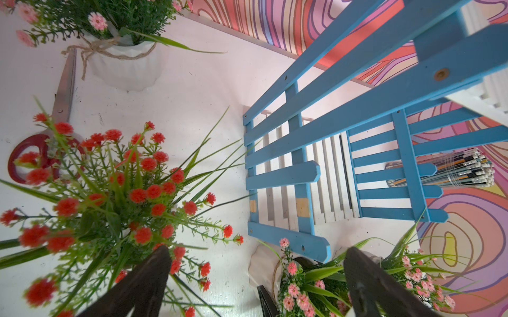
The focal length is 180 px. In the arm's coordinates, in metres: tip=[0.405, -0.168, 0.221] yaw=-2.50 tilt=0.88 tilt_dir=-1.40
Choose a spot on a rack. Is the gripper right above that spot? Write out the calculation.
Rack: at (282, 175)
Where the gripper would land: (189, 227)
Gap right in the image ≈ 0.086 m
Gap up in the image ≈ 0.062 m
Image right, in the arm's axes = (cos(yaw), sin(yaw)) = (cos(-2.50), sin(-2.50)) = (-0.801, -0.598)
Image up, in the arm's axes = (-sin(yaw), cos(yaw)) = (0.598, -0.801)
Move = gap right × image right + gap up × image up = 0.086 × (-0.801, -0.598) + 0.062 × (0.598, -0.801) = (-0.032, -0.101) m
Goal = tip + move = (0.405, -0.168) + (-0.032, -0.101) = (0.373, -0.269) m
Length of the move = √((-0.032)² + (-0.101)²) = 0.106 m
Lined up (within 0.02 m)? 0.106 ≥ 0.02, so no
